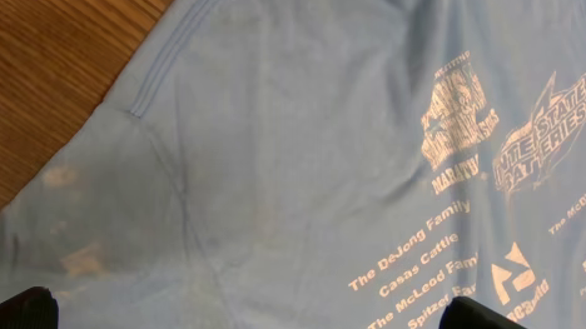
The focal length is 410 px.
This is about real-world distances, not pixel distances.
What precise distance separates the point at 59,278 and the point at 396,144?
234 millimetres

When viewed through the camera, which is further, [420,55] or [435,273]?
[435,273]

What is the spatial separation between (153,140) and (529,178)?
0.957 ft

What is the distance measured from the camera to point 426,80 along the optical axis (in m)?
0.295

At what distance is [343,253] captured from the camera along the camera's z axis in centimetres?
28.9

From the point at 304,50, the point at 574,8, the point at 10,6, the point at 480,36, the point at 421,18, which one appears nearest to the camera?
the point at 10,6

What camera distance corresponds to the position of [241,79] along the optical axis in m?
0.248

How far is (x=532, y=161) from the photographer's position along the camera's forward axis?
1.121 feet

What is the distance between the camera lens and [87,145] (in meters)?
0.223

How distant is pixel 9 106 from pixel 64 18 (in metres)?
0.057

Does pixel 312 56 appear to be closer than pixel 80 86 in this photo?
No

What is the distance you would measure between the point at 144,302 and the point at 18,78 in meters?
0.150

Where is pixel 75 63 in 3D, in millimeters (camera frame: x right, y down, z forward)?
(-121, -57, 215)

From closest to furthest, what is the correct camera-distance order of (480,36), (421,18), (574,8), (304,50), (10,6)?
(10,6) < (304,50) < (421,18) < (480,36) < (574,8)

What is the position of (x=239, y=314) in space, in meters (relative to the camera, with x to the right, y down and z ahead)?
(-0.036, 0.101, 0.269)

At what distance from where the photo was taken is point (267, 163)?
0.258 meters

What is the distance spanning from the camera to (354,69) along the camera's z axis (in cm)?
27.3

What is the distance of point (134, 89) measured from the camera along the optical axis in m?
0.228

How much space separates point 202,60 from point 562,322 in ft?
1.255

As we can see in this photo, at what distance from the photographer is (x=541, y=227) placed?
35.5 centimetres

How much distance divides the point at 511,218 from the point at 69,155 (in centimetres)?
32.7

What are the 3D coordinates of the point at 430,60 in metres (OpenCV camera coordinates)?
(0.095, -0.073, 0.295)

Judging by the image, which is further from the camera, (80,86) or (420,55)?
(420,55)
